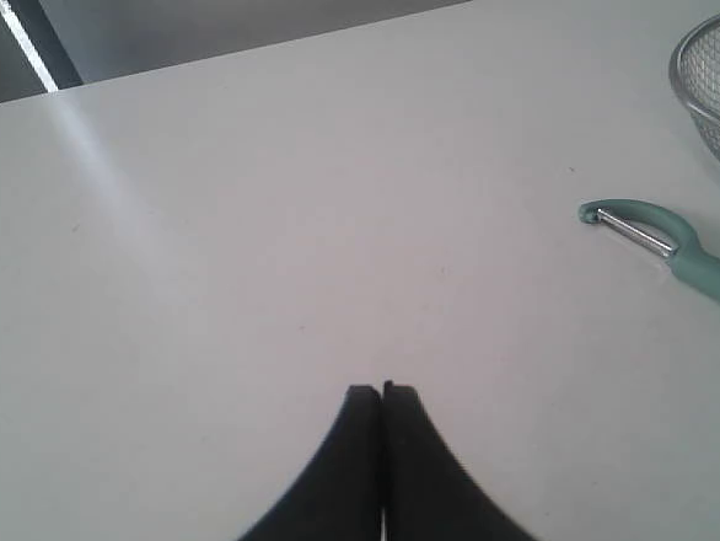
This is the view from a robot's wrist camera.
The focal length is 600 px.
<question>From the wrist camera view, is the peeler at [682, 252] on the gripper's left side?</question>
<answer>No.</answer>
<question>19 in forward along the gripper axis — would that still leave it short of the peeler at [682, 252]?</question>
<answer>No.</answer>
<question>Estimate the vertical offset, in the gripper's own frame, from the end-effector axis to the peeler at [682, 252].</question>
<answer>Down 1.3 in.</answer>
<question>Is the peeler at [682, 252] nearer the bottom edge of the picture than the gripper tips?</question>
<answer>No.</answer>
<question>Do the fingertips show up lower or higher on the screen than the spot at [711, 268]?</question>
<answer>Lower.</answer>
